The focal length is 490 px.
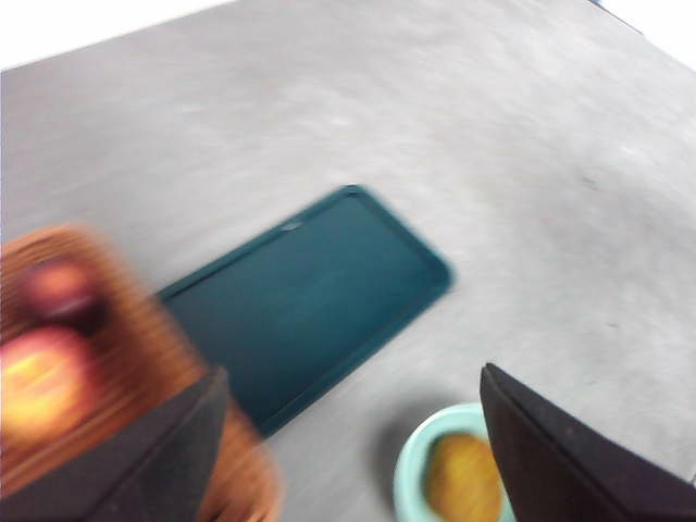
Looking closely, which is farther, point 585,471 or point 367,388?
point 367,388

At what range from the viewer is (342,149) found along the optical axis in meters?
0.588

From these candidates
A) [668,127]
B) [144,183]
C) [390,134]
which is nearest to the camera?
[144,183]

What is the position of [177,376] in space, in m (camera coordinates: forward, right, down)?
(0.361, -0.130, 0.084)

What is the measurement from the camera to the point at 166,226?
19.43 inches

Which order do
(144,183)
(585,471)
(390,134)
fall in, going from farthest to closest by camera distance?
(390,134), (144,183), (585,471)

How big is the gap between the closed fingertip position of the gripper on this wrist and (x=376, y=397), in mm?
318

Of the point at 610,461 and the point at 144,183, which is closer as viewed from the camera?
the point at 610,461

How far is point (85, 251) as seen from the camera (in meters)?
0.395

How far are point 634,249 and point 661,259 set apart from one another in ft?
0.103

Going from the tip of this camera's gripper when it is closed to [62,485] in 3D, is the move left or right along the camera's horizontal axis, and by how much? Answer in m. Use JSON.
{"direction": "left", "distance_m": 0.045}

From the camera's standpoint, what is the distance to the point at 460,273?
1.681 ft

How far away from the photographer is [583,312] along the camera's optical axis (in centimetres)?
50.6

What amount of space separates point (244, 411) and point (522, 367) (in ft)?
0.836

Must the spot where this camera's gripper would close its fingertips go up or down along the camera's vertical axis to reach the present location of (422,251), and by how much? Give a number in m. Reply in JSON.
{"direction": "up", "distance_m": 0.040}

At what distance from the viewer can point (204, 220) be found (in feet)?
1.654

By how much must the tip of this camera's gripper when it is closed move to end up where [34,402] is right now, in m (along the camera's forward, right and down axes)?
(0.195, -0.207, 0.061)

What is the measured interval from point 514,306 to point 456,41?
1.470ft

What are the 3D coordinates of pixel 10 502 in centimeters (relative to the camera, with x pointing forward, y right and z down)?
(7.0, -5.0, 3.5)

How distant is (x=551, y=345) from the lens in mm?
481

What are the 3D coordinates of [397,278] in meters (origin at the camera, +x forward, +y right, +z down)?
(0.495, 0.041, 0.017)

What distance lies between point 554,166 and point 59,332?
55.9 centimetres

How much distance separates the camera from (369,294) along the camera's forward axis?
481 millimetres

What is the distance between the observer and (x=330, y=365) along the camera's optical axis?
0.434 meters

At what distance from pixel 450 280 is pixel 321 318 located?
0.138 m

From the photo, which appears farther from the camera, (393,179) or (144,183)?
(393,179)

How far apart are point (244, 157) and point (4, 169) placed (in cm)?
23.8
